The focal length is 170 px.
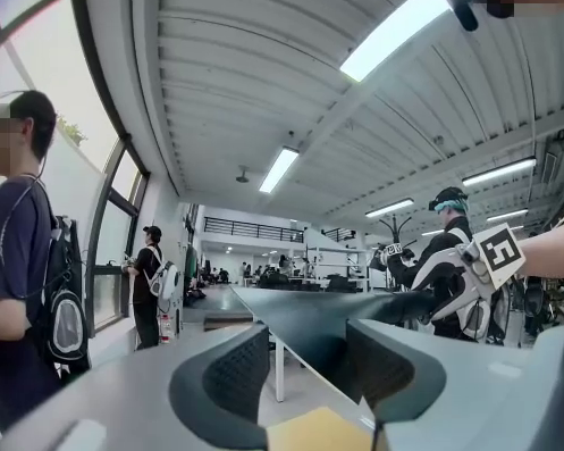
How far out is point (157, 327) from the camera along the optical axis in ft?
5.629

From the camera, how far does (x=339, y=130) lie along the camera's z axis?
1896mm

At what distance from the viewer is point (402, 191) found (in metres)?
2.687

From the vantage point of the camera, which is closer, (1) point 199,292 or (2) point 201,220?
(1) point 199,292

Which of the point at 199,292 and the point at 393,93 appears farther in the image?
the point at 199,292

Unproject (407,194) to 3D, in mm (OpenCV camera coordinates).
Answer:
(2597, -690, 2994)

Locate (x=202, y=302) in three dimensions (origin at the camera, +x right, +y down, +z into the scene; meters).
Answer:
(-1.981, 1.843, 3.832)

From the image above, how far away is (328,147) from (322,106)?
689mm

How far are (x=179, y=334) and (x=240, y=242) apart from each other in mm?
3401

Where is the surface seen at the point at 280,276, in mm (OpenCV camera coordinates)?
(-27, 780, 2551)

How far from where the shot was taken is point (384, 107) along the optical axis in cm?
144.3

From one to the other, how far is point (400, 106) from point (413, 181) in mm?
1572

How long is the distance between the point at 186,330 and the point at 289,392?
90.59 inches

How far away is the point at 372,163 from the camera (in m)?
2.393

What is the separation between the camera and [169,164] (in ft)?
8.020

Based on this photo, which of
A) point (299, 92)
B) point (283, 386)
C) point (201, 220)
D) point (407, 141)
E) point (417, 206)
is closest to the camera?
point (283, 386)

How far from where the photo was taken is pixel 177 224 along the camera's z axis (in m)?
2.426

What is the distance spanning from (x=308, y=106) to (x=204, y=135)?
1405mm

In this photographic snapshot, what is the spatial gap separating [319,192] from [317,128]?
5.916ft

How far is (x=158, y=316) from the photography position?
1.865m

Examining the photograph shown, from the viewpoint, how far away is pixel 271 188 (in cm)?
273.2

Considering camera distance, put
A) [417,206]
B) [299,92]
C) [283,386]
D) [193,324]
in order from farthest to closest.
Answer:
[417,206], [193,324], [299,92], [283,386]

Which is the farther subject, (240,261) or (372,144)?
(240,261)
